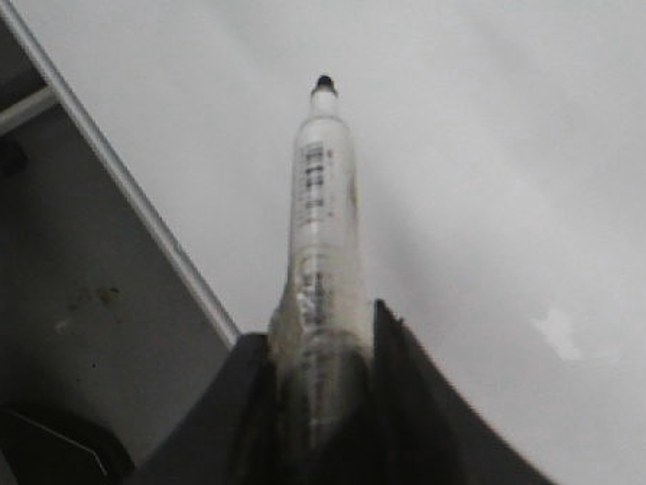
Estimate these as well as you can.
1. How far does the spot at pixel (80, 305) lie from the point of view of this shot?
The spot at pixel (80, 305) sits about 1.123 metres away.
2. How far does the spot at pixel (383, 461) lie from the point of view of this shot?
The spot at pixel (383, 461) sits about 0.080 metres away.
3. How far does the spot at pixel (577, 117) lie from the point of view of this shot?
The spot at pixel (577, 117) sits about 0.247 metres away.
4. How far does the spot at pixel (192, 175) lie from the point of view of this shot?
The spot at pixel (192, 175) sits about 0.413 metres away.
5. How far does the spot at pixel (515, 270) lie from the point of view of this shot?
The spot at pixel (515, 270) sits about 0.282 metres away.
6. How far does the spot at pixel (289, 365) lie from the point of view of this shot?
The spot at pixel (289, 365) sits about 0.100 metres away.
